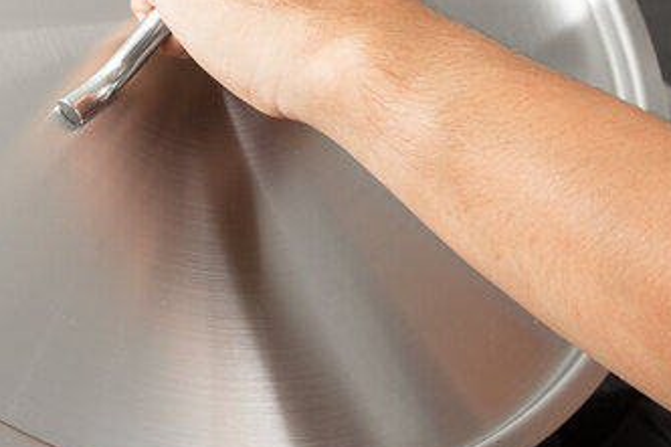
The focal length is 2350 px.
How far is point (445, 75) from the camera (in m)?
0.79
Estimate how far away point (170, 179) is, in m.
0.86
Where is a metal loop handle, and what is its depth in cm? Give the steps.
Location: (112, 73)
Endpoints: (65, 122), (162, 21)
Apparent size = sqrt((162 - 65)^2 + (122 - 21)^2) = 140 px
True size: about 5.0 cm
Depth = focal length * true size / apparent size = 2350 * 5.0 / 140 = 83.9 cm
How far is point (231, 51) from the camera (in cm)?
82.9
